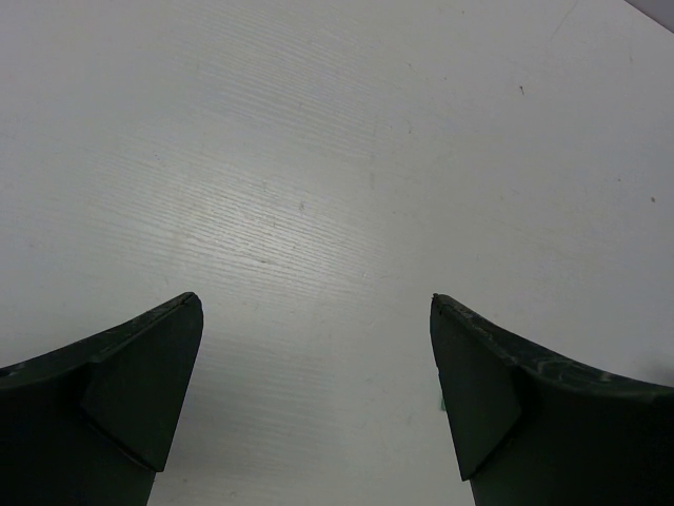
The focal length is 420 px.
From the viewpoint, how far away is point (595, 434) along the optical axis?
5.7cm

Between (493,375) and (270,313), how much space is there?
22.4 centimetres

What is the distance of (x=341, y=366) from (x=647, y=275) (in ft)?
1.184

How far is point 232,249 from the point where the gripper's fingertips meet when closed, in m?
0.162

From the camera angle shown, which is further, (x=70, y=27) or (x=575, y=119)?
(x=575, y=119)

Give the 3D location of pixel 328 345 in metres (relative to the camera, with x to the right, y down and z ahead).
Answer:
(-0.001, 0.067, 0.314)

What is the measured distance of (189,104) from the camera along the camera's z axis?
29.5 cm

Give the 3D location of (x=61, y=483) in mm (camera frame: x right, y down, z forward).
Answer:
(-49, 41, 75)

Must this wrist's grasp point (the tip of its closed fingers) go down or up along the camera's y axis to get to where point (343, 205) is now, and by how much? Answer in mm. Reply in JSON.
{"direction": "up", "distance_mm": 58}

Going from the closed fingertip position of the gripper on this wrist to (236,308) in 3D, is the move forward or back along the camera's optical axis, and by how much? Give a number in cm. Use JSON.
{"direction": "forward", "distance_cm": 14.5}

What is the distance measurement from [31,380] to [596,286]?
471 millimetres

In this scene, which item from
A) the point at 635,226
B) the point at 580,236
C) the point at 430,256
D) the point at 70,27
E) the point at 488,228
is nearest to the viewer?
the point at 70,27

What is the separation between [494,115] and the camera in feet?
1.273

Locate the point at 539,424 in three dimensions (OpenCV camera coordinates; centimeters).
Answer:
(3.7, 3.0, 7.3)

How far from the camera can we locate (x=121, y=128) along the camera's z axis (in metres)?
0.279

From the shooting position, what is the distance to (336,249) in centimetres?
32.3

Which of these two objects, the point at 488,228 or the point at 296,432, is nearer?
the point at 296,432

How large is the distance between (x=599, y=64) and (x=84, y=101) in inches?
19.68

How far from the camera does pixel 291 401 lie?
0.988 ft

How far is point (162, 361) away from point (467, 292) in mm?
298

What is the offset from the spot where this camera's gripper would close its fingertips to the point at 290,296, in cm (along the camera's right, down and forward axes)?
(-2.4, 1.3, 15.8)

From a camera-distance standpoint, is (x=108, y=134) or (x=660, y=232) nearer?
(x=108, y=134)

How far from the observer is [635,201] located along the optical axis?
1.458 ft

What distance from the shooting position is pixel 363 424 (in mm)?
318

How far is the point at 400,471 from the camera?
12.79 inches

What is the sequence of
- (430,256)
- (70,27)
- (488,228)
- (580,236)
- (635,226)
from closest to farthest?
(70,27) → (430,256) → (488,228) → (580,236) → (635,226)

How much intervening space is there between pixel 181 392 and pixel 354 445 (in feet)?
0.725
